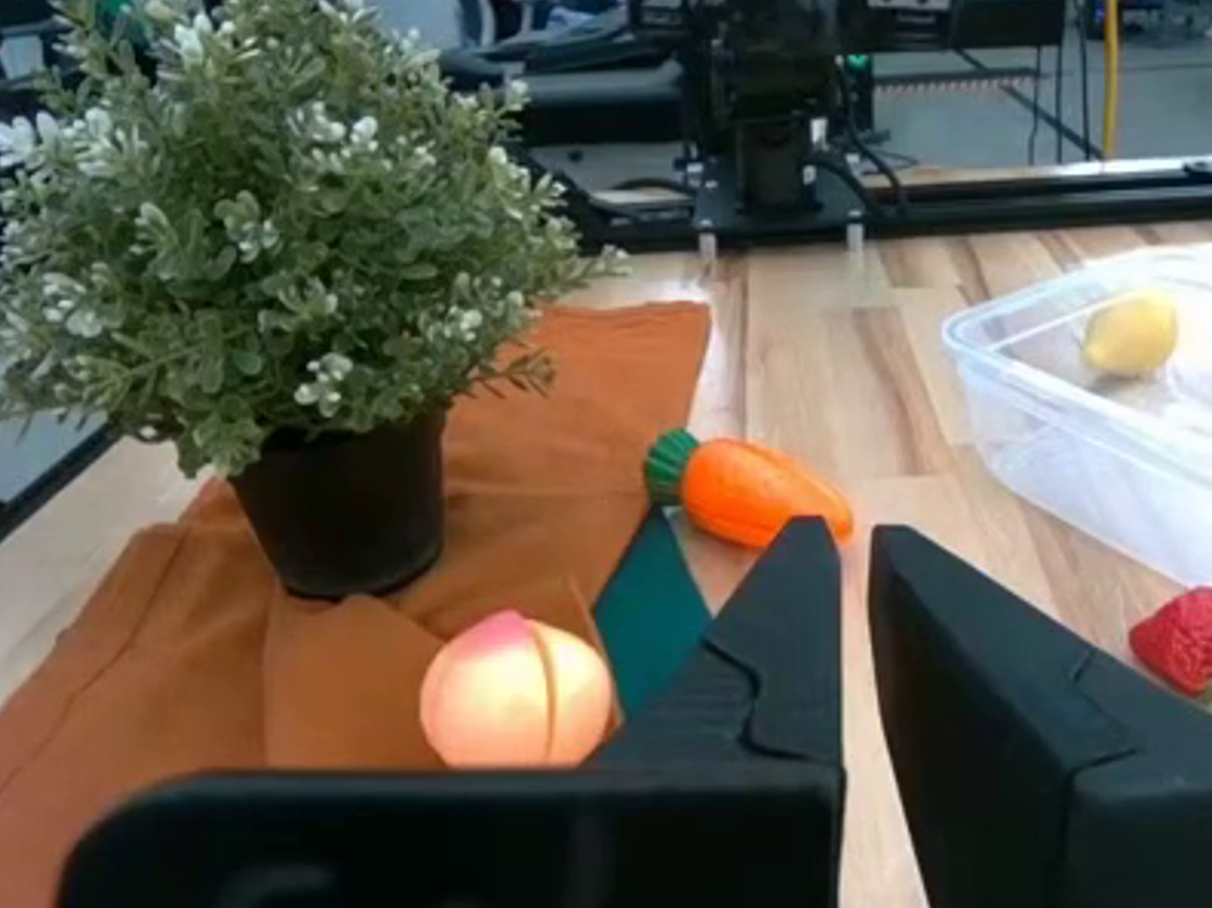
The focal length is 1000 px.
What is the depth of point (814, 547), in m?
0.101
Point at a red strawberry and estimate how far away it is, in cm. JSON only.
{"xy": [1204, 648], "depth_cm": 30.1}
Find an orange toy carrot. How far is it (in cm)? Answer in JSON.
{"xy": [737, 483], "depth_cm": 38.8}
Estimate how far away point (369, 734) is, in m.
0.298
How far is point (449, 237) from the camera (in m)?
0.298
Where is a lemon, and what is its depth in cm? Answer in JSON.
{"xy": [1133, 326], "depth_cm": 48.8}
